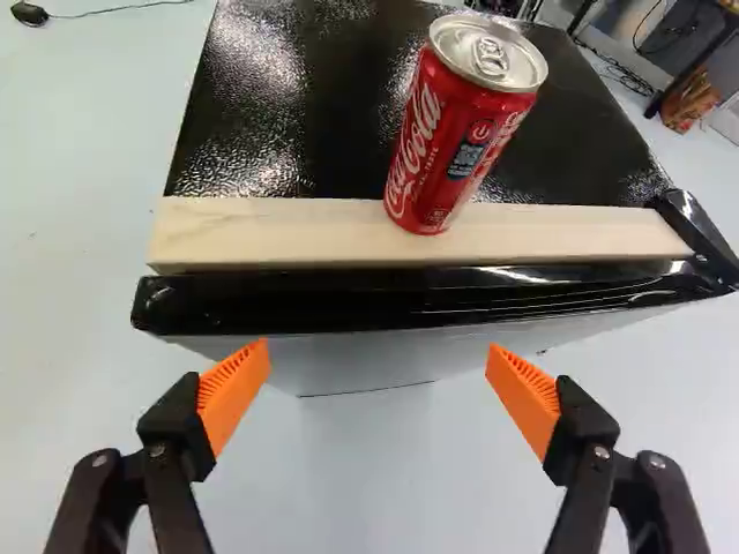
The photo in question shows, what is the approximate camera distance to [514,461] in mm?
926

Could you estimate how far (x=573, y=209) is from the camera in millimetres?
242

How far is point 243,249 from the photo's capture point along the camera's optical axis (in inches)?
6.85

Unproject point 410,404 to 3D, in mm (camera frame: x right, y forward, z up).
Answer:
(99, 917, -379)

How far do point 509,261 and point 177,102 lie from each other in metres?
1.698

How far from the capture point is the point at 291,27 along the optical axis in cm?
29.8

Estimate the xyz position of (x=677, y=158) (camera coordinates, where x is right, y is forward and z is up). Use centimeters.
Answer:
(213.1, 191.7, 94.8)

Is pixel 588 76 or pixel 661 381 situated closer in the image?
pixel 588 76

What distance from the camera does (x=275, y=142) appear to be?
22.6cm

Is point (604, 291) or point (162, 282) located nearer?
point (162, 282)

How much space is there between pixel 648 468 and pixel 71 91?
2.079 metres

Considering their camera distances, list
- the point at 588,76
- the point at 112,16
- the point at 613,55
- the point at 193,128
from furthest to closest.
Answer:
1. the point at 613,55
2. the point at 112,16
3. the point at 588,76
4. the point at 193,128

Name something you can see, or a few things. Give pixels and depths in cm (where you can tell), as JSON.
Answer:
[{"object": "pale wooden strip", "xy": [289, 231], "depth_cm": 18.5}, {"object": "red drink can", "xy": [462, 128]}]

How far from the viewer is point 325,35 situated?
0.302 m

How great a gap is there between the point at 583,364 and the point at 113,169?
2015 mm

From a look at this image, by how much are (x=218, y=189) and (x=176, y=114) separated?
1.486 meters

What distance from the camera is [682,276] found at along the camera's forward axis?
0.240 meters

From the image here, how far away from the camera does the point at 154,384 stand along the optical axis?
779mm
